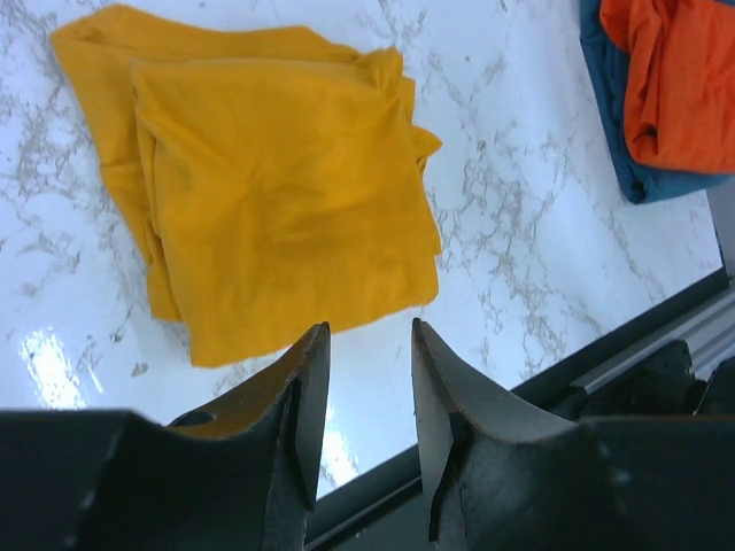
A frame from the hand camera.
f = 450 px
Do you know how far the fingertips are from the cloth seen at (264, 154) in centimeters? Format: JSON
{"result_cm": 19.2}
